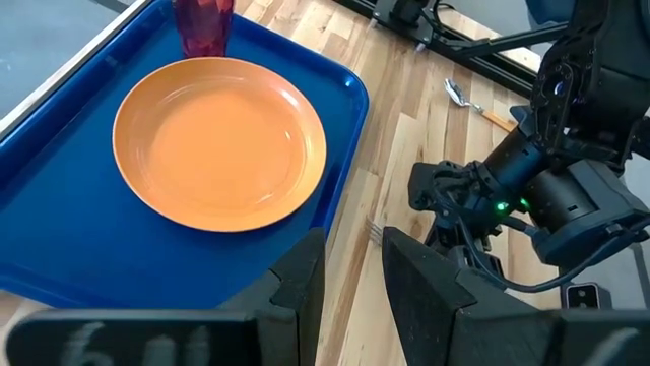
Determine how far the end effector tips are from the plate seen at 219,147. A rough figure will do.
My estimate: 14 inches.

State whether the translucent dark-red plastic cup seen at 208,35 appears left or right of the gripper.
My answer: left.

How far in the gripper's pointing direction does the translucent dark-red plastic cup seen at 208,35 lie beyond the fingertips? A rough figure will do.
Something like 15 inches.

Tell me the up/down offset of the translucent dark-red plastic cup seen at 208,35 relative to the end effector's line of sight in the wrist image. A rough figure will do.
Move 4 inches up.

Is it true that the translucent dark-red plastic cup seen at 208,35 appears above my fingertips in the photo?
Yes.

